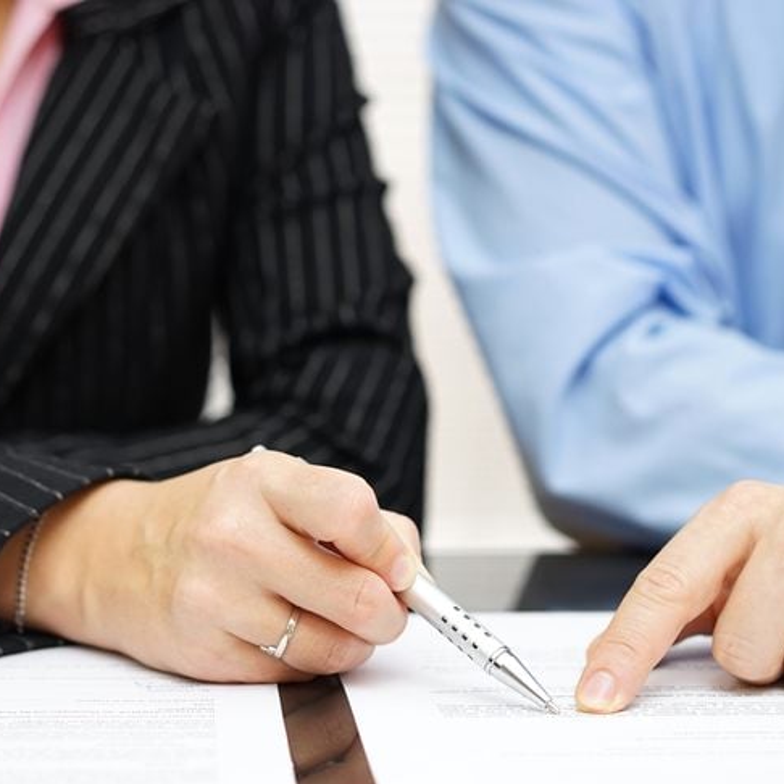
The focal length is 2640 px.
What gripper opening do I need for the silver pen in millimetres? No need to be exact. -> 9
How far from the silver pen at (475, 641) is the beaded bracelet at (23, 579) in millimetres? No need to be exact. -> 145
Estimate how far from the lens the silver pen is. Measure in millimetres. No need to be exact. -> 713
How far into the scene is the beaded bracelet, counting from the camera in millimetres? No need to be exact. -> 776
